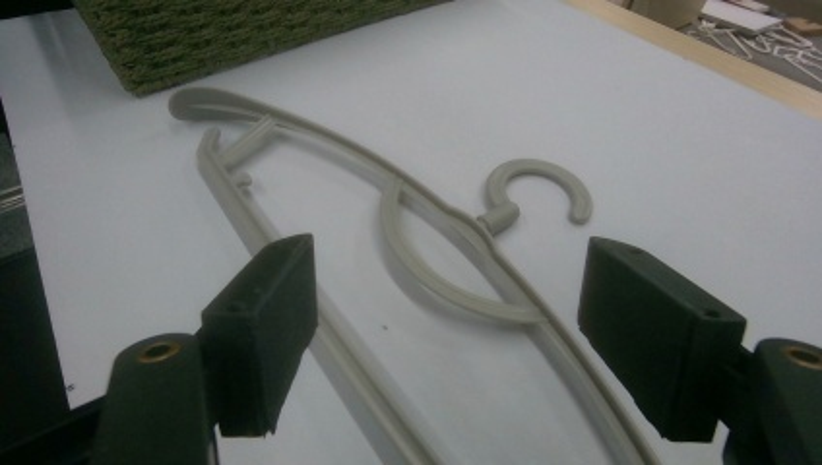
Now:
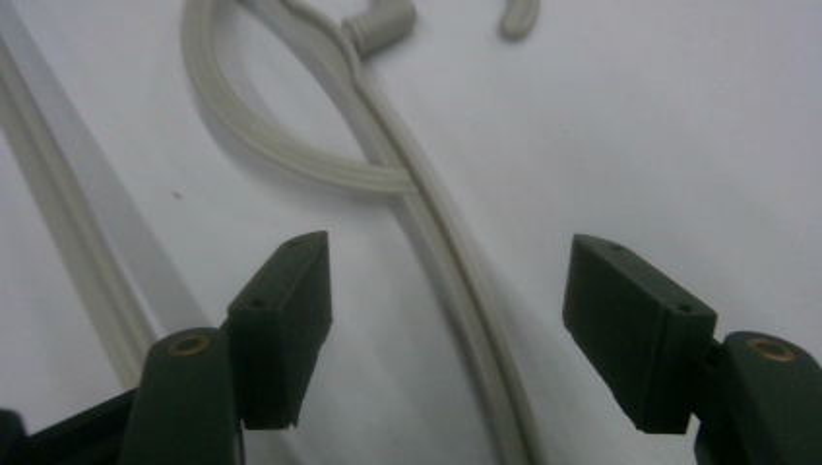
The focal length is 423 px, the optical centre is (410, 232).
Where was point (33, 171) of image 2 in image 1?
hidden
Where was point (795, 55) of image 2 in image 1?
[761, 231]
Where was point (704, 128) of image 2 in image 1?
[717, 278]
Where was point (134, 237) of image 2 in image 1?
[361, 355]
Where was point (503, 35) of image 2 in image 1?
[573, 222]
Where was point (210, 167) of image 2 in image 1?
[402, 308]
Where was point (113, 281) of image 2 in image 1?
[351, 385]
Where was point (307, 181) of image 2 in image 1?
[468, 316]
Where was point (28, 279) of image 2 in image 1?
hidden
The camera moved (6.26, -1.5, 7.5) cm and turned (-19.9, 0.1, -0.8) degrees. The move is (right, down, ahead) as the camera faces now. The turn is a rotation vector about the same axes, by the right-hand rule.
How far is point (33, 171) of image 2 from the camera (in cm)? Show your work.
In image 1: hidden, so can't triangulate
Estimated depth ≈ 13.9 cm
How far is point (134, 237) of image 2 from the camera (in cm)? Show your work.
In image 1: (361, 355)
Lens distortion: small
With the camera's turn undone = (361, 355) rotated by (19.9, -0.1, 0.8) degrees = (361, 204)
Disparity in x = 361 − 134 = 227 px
Pixels from centre = 361 − 410 = -49 px
Depth = (focal length × move right − pixels from centre × move ahead) / disparity = (423 × 6.26 − (-49) × 7.5) / 227 = (2647.98 − (-367.5)) / 227 = 3015.48 / 227 = 13.3 cm
